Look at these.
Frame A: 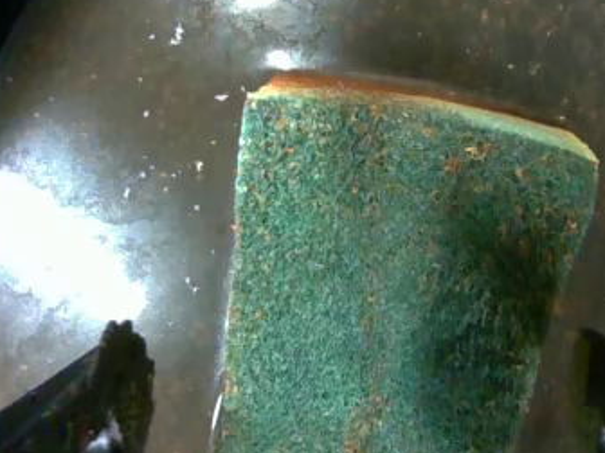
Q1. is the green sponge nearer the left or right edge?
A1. right

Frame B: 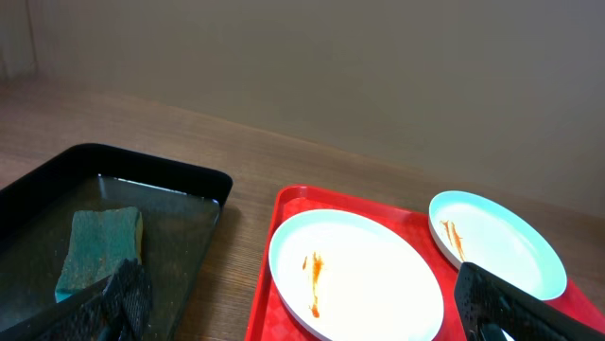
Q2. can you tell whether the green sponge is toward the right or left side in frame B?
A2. left

